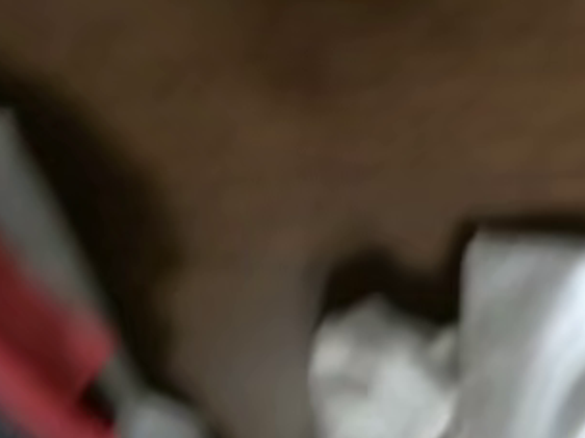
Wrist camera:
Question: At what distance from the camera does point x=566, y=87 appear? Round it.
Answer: 8 inches

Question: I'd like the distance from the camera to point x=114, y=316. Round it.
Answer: 9 inches

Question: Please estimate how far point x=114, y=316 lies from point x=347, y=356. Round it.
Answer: 3 inches

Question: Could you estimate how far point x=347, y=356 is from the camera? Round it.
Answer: 9 inches

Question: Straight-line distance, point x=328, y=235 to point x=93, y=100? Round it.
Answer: 4 inches

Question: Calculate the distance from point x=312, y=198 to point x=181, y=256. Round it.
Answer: 2 inches

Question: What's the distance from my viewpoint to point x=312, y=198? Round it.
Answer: 9 inches

